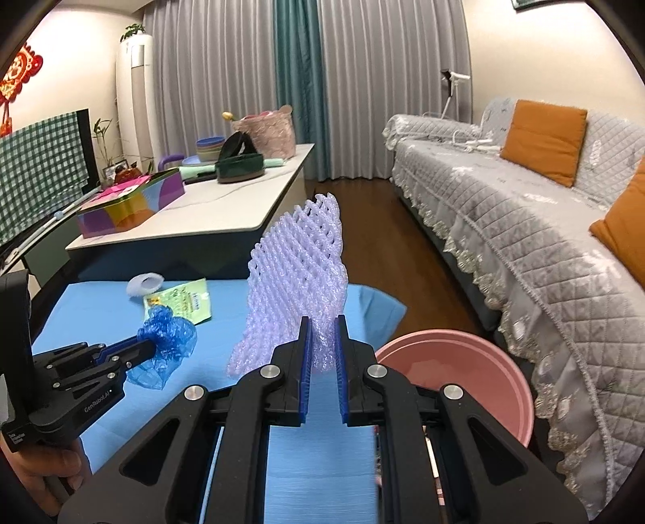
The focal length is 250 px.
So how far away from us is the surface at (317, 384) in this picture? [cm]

Maybe 24.0 cm.

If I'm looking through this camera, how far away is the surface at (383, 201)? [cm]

About 158.7 cm from the camera.

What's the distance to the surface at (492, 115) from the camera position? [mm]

Roughly 1155 mm from the viewpoint.

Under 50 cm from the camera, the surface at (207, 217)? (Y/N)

Y

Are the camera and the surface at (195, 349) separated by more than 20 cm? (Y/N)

Y

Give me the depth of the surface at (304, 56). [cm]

The surface at (304, 56) sits about 149.3 cm away.

